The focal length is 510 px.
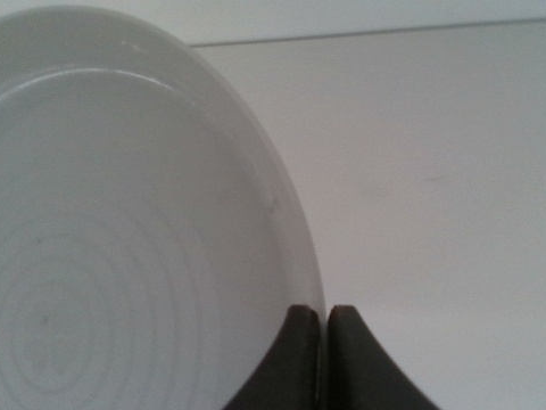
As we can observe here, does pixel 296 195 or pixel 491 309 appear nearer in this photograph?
pixel 491 309

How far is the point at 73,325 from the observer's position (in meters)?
0.186

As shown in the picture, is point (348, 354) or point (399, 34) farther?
point (399, 34)

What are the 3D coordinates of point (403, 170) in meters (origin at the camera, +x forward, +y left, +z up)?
(0.281, -0.072, 0.019)

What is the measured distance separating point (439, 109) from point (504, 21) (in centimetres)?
6.2

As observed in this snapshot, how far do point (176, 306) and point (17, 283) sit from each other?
0.205 feet

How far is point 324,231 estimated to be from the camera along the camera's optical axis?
0.283 metres

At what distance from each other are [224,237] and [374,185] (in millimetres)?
130

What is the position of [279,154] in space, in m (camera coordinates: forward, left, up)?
(0.302, -0.004, 0.030)

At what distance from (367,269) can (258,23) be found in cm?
16.4

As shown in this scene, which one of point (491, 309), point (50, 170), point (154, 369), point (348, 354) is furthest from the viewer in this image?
point (491, 309)

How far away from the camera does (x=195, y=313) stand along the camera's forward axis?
6.90 inches

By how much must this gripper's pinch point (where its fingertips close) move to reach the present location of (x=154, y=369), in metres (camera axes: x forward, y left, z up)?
(0.058, 0.052, -0.024)

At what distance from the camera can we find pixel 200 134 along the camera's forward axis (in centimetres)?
18.6

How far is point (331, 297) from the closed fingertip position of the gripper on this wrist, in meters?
0.156

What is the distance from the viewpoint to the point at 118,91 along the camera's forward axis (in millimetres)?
195

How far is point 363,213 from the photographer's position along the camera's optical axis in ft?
0.919

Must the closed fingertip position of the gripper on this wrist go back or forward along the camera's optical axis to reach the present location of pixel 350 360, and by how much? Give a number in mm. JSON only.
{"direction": "back", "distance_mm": 29}

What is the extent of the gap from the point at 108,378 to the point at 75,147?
8.4cm

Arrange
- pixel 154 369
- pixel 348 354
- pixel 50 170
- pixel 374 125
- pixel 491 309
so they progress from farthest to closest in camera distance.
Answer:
pixel 374 125
pixel 491 309
pixel 50 170
pixel 154 369
pixel 348 354

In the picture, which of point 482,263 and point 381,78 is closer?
point 482,263

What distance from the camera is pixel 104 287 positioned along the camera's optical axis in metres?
0.184

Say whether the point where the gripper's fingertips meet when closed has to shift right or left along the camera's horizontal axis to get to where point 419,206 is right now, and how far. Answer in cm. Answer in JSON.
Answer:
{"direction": "right", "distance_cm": 6.7}

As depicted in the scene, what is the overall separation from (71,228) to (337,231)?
141mm

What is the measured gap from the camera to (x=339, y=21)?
1.001ft

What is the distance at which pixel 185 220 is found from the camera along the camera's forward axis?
181 mm

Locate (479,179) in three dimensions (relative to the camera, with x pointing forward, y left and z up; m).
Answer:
(0.270, -0.110, 0.014)
